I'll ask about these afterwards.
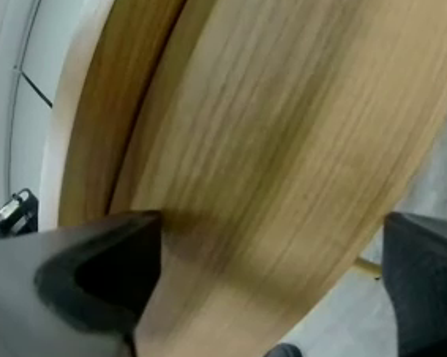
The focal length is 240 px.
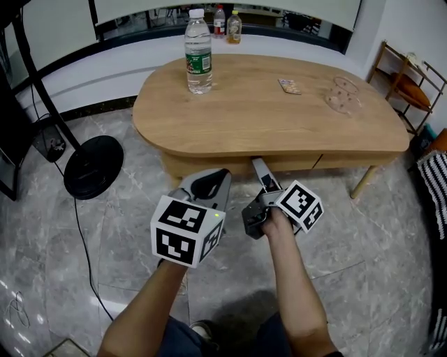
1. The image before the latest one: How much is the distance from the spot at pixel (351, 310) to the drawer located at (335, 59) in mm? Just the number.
727
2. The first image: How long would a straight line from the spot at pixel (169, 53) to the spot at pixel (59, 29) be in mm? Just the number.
1996
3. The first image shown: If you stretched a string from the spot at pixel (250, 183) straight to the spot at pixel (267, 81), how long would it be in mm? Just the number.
33
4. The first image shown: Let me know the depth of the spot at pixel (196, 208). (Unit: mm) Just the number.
90
